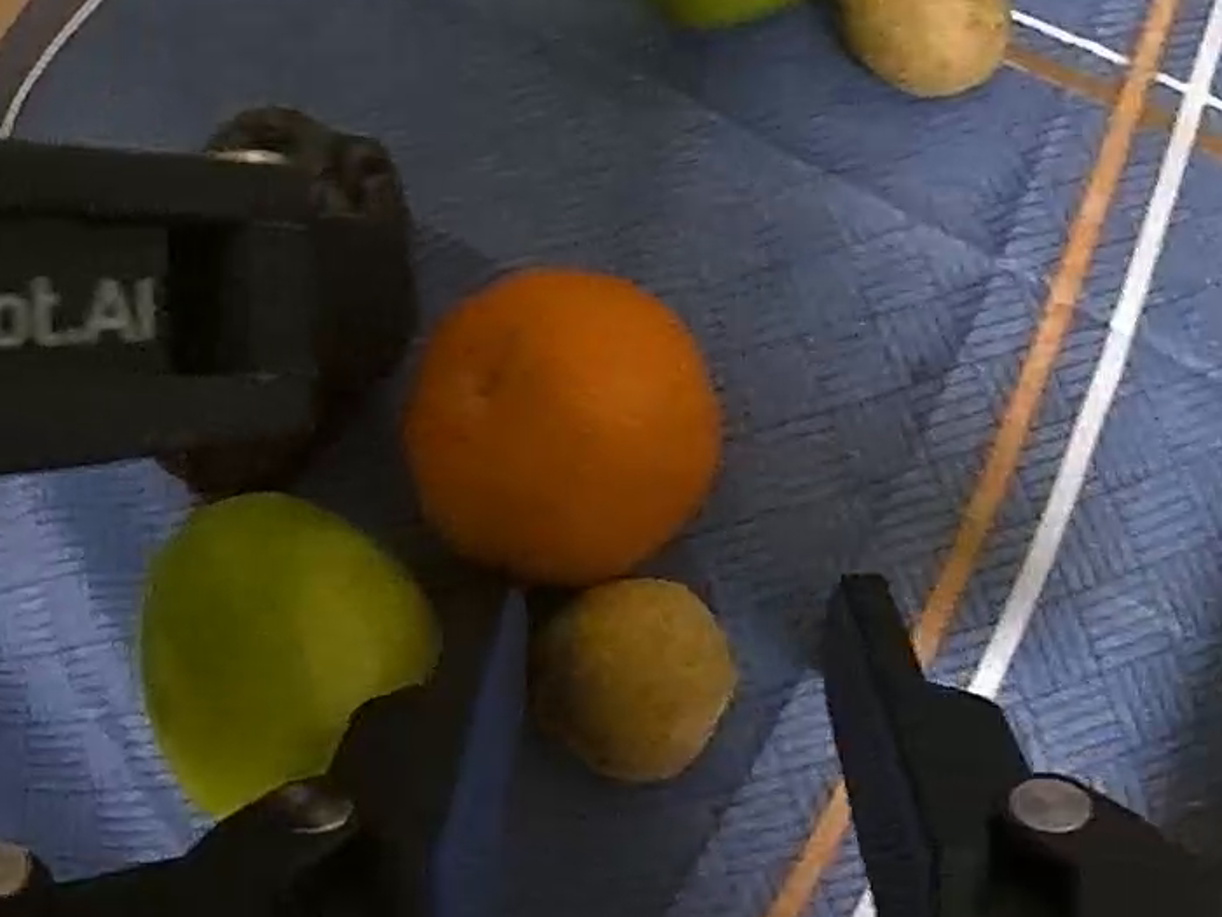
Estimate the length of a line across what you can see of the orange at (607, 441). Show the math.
True size ≈ 3.5 cm
Edges: (416, 378), (713, 477)
Size in pixels = sqrt((713 - 416)^2 + (477 - 378)^2) = 313 px
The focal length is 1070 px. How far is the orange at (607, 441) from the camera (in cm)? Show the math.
Distance from the camera = focal length * true size / size in pixels = 1070 * 3.5 / 313 = 12.0 cm
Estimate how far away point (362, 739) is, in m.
0.09
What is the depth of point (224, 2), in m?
0.18
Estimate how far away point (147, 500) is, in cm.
14.8
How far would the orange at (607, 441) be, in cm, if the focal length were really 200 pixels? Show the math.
Distance from the camera = focal length * true size / size in pixels = 200 * 3.5 / 313 = 2.2 cm
